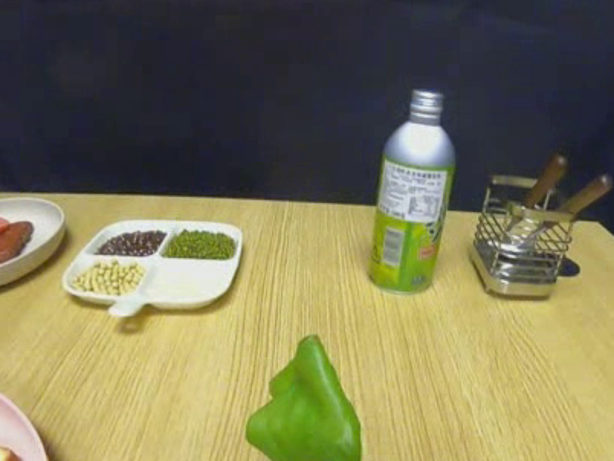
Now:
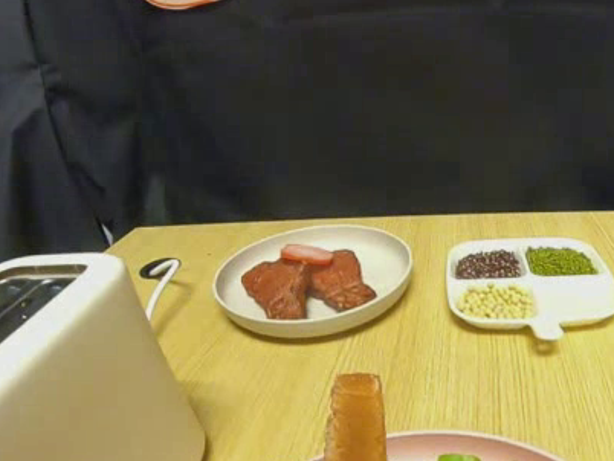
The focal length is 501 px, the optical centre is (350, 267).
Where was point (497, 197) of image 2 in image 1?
[212, 183]
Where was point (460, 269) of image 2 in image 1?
[104, 245]
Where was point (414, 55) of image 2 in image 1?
[143, 39]
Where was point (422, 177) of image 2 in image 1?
[138, 159]
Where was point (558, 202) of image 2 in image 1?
[270, 191]
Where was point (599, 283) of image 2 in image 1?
[219, 268]
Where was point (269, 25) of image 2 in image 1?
[30, 6]
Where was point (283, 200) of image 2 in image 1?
[23, 175]
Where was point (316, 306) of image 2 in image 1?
out of view
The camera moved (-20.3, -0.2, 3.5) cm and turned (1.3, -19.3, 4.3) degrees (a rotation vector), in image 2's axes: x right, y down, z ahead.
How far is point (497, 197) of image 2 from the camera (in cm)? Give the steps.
Match in image 1: (212, 183)
Lens distortion: too large to triangulate
Estimated depth ≈ 75.5 cm
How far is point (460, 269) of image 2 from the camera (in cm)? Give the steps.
Match in image 1: (104, 245)
Lens distortion: too large to triangulate
Estimated depth ≈ 51.0 cm
